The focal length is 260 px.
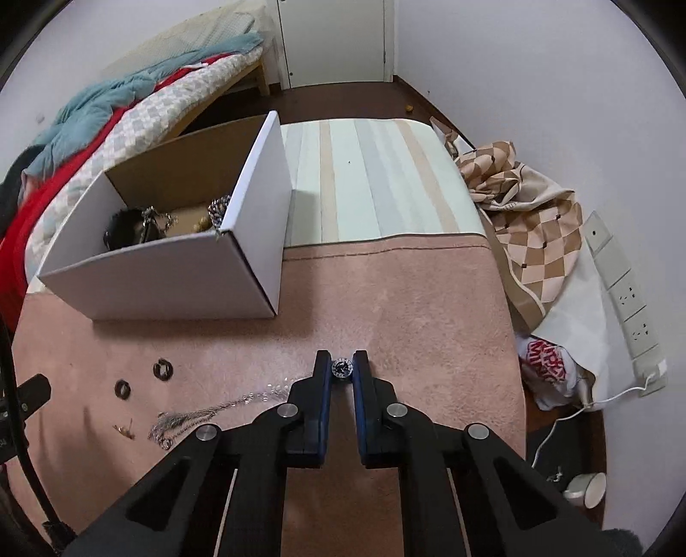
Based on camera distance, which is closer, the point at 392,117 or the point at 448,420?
the point at 448,420

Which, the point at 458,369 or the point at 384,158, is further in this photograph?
the point at 384,158

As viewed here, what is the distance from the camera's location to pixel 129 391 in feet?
0.399

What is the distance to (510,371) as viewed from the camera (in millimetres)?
122

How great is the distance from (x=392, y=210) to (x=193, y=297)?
0.475 feet

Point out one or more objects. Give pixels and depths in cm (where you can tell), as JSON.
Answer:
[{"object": "white cable", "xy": [571, 416]}, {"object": "checkered cloth bag", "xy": [535, 223], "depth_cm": 47.2}, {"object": "white cardboard box", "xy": [171, 279], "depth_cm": 10.7}, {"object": "pink mat", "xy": [386, 309], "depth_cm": 14.6}, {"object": "power strip", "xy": [626, 295]}, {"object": "small round silver pendant", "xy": [341, 367], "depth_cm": 12.8}]

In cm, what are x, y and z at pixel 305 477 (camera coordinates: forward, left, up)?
(10.2, 1.7, -8.8)

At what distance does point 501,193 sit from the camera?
0.500 m

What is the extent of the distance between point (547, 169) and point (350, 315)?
0.807m

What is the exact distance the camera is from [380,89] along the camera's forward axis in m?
1.566

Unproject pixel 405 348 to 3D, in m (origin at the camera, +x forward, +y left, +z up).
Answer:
(0.134, -0.034, -0.030)

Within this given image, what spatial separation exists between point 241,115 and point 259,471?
1957 millimetres

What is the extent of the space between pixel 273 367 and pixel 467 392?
0.334 feet

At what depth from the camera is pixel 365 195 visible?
19.6cm

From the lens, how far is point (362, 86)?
5.294ft

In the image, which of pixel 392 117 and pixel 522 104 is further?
pixel 392 117

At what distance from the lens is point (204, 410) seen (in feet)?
0.390

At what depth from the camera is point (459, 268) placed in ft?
0.517
